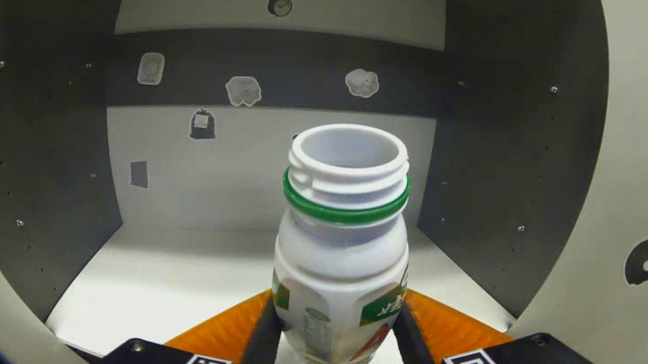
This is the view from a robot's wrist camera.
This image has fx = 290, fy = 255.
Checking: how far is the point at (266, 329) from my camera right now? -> 10.5 cm
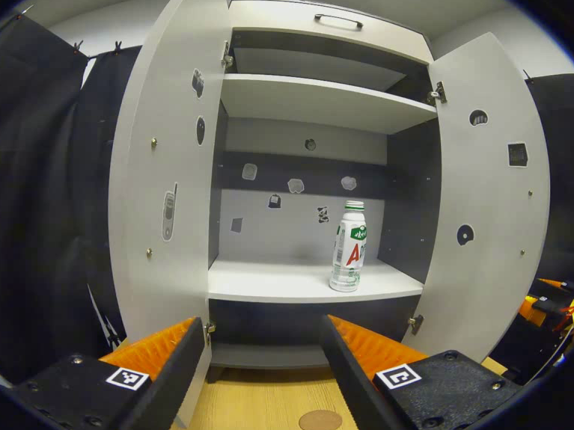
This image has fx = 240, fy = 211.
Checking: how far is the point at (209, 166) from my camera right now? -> 34.1 cm
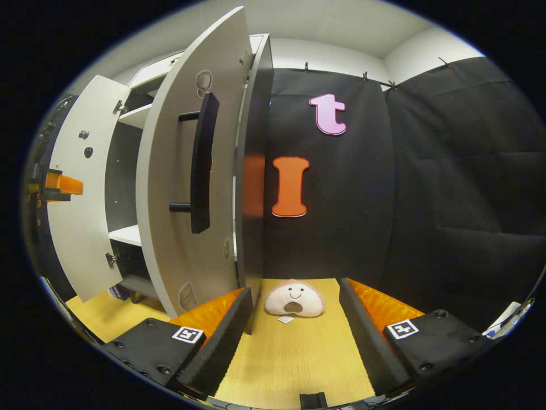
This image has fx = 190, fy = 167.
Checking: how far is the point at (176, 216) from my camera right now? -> 16.6 cm
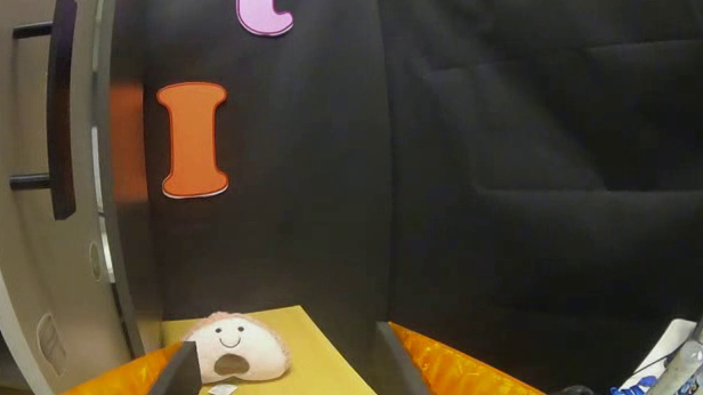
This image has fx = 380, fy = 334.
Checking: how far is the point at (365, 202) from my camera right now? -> 104.6 cm
